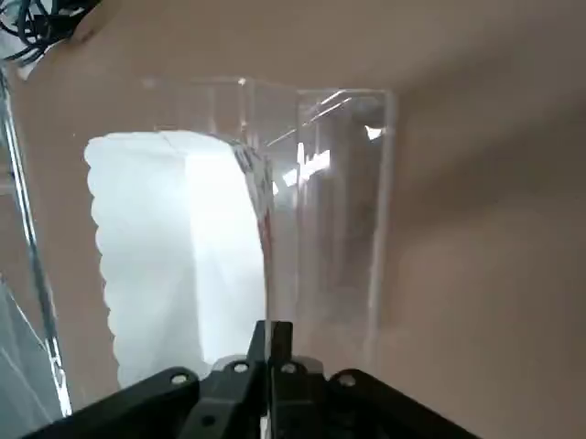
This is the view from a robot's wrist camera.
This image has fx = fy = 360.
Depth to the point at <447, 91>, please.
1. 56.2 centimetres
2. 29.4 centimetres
2
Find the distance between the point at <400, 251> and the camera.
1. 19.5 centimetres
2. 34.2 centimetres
2
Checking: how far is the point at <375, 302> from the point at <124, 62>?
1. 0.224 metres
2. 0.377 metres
2
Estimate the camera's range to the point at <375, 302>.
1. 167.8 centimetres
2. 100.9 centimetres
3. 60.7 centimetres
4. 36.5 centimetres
4
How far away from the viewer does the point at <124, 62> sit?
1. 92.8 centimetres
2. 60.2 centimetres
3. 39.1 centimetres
3
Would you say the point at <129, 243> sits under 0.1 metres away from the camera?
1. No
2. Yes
1
